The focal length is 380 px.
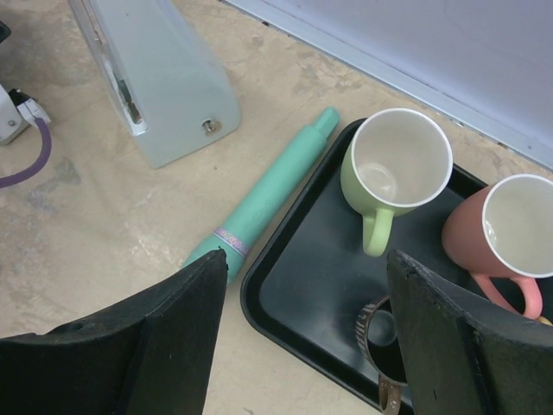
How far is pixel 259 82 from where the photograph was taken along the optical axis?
0.41 m

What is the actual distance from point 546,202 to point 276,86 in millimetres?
283

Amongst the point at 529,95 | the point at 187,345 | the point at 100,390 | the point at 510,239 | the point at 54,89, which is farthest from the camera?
the point at 54,89

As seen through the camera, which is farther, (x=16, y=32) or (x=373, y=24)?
(x=16, y=32)

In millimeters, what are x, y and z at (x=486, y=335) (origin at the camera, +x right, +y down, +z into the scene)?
(38, 23, 65)

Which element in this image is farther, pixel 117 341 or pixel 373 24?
pixel 373 24

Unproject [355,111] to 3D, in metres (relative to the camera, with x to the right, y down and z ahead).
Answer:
(0.086, -0.105, 0.403)

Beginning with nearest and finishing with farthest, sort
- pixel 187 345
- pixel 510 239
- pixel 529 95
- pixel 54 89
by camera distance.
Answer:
pixel 187 345
pixel 510 239
pixel 529 95
pixel 54 89

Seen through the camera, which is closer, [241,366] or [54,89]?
[241,366]

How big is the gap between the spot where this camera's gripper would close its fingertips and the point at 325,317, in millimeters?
227

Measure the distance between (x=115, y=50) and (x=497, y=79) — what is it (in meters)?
0.35

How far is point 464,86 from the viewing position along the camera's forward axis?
0.41m

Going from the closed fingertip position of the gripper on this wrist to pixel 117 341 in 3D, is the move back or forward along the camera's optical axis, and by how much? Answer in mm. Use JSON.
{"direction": "back", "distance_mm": 79}

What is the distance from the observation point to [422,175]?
1.065 ft

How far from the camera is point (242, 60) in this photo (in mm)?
416

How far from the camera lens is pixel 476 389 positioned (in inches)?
2.62

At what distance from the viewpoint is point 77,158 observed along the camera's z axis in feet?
1.29

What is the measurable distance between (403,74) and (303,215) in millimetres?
204

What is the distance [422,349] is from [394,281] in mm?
35

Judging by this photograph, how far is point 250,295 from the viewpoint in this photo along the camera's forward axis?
13.75 inches

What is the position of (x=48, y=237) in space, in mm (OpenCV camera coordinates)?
(-218, 29, 377)

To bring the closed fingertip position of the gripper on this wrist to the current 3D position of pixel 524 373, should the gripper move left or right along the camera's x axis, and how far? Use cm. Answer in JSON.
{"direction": "right", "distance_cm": 2.5}

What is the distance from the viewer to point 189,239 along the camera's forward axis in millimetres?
376

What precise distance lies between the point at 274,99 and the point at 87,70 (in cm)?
19.9

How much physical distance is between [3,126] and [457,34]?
1.426 ft

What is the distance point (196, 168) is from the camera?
0.39 meters

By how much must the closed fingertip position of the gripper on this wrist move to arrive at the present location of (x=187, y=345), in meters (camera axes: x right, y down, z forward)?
(-0.035, 0.009, -0.044)
